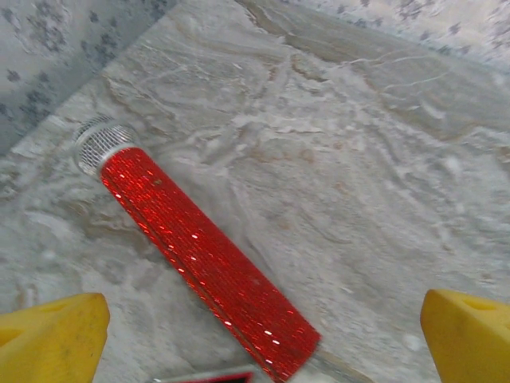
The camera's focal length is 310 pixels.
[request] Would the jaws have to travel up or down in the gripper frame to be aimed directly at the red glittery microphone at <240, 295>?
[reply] down
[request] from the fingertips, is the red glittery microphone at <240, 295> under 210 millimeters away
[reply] yes
